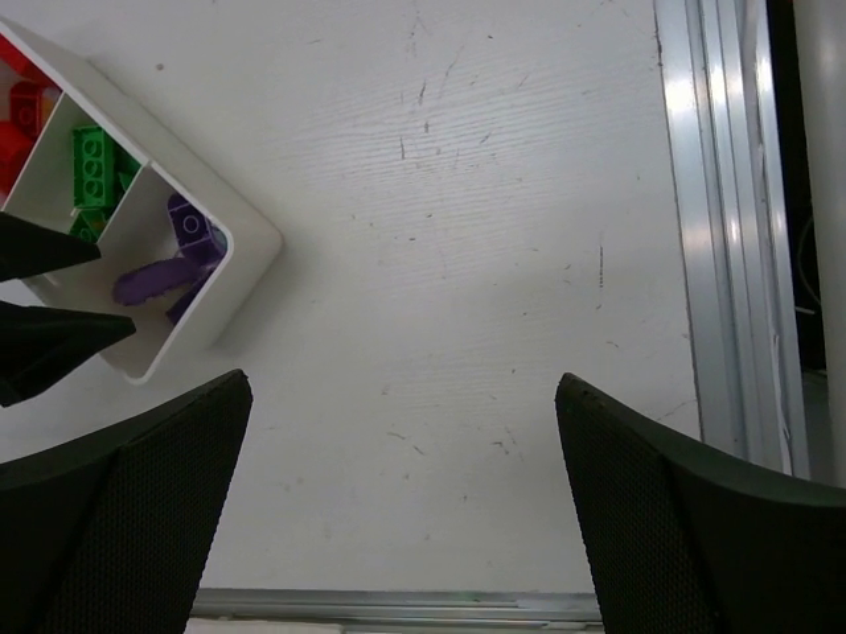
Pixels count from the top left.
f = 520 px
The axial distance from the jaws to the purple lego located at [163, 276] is 20 cm.
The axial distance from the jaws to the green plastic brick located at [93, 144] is 29 cm.
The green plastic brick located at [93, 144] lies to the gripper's left.
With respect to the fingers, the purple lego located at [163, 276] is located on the left.
